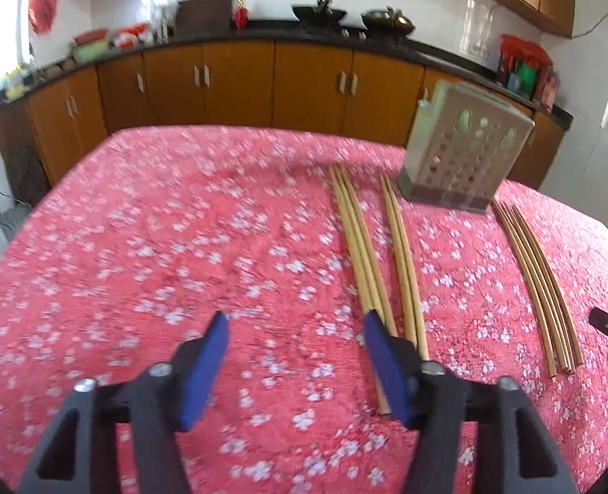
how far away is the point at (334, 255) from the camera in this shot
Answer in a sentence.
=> The camera sees the point at (334, 255) at a depth of 22.8 cm.
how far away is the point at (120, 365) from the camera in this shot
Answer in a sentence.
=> The camera sees the point at (120, 365) at a depth of 13.7 cm.
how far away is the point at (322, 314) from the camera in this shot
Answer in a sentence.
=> The camera sees the point at (322, 314) at a depth of 18.8 cm.
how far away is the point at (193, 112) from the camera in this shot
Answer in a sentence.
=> The camera sees the point at (193, 112) at a depth of 135.2 cm.
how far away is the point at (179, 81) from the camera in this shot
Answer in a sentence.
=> The camera sees the point at (179, 81) at a depth of 120.8 cm.
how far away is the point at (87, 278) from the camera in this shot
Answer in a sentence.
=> The camera sees the point at (87, 278) at a depth of 17.7 cm.
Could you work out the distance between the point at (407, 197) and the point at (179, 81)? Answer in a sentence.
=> The real-world distance between the point at (407, 197) and the point at (179, 81) is approximately 149.4 cm.
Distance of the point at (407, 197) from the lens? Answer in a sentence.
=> The picture puts the point at (407, 197) at a depth of 30.3 cm.
